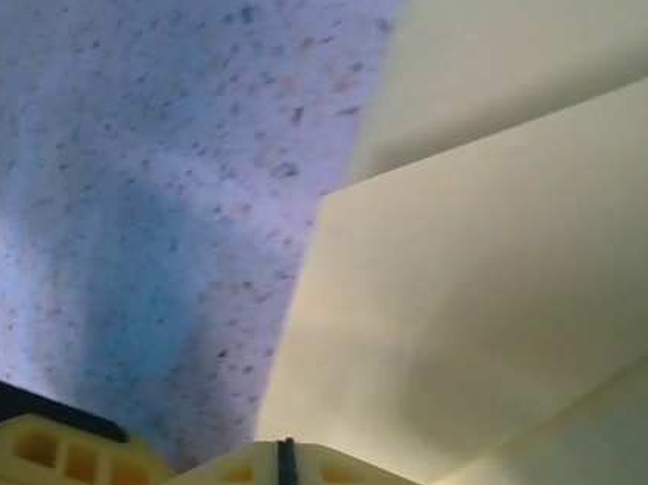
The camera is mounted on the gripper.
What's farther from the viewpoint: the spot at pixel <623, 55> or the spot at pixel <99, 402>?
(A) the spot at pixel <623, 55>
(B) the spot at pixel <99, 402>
(B)

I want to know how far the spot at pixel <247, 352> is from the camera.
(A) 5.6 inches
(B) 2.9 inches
(A)

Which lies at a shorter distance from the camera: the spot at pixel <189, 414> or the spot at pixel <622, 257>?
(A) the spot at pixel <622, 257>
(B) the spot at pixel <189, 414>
(A)

